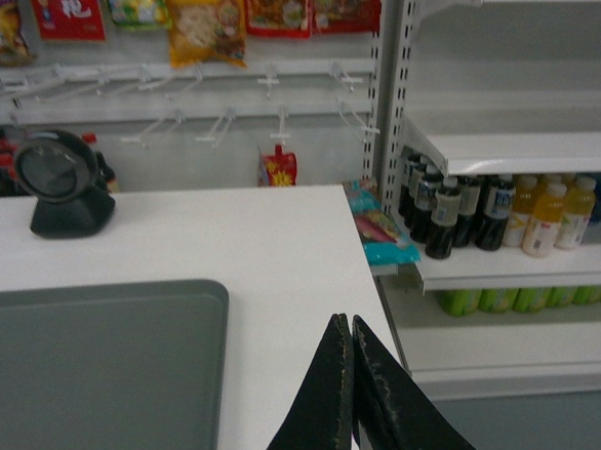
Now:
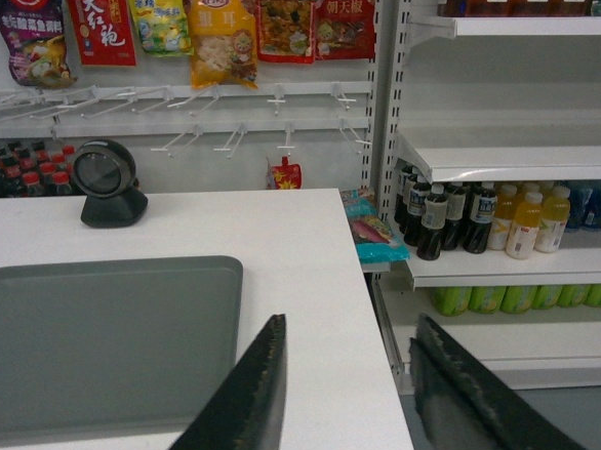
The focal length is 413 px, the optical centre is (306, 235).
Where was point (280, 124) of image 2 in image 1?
[273, 108]
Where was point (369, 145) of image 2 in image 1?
[372, 131]
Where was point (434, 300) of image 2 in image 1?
[441, 300]
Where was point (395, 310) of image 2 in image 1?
[399, 310]
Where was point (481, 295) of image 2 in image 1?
[492, 294]
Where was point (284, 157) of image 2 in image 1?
[278, 145]
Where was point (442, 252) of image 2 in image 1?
[453, 250]
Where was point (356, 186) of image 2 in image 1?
[357, 176]
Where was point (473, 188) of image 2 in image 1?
[488, 178]
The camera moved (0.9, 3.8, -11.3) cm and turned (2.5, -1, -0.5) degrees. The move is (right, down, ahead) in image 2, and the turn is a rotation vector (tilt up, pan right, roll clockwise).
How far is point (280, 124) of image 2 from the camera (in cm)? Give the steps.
In image 1: (273, 108)
Lens distortion: small
Without the rotation = (273, 108) rotated by (-2.5, 1, 0.5) degrees = (282, 127)
Disparity in y = 127 - 124 = 3 px, too small to triangulate
Depth by eye ~ 115.9 cm
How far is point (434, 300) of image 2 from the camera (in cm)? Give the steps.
In image 1: (441, 300)
Lens distortion: small
Without the rotation = (441, 300) rotated by (-2.5, 1, 0.5) degrees = (449, 320)
Disparity in y = 320 - 300 = 20 px
Pixels from centre = 320 - 235 = 85 px
Depth = (focal length * move down - pixels from centre * move ahead) / disparity = (413 * 3.8 - 85 * (-11.3)) / 20 = (1569.4 - (-960.5)) / 20 = 2529.9 / 20 = 126.5 cm
